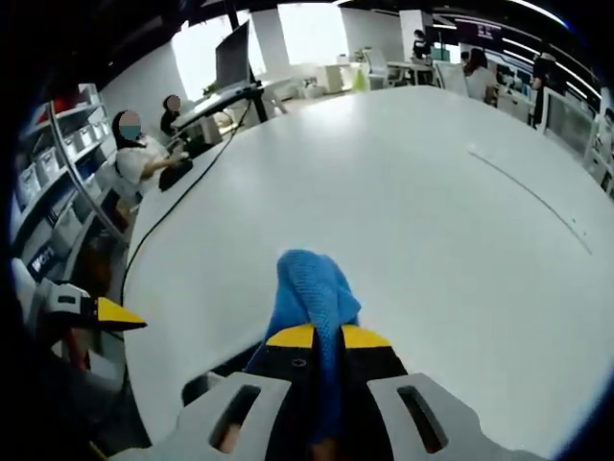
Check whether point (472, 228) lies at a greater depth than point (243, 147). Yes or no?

No

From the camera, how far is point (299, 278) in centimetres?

11.7 centimeters

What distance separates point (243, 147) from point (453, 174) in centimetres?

39.3 centimeters

